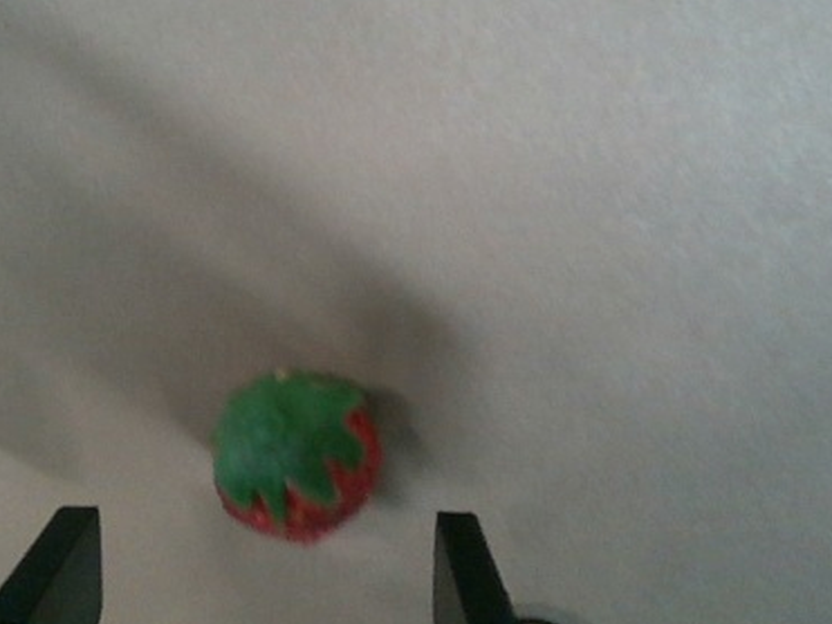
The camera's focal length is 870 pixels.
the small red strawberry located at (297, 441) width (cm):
3
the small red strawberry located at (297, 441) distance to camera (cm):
16
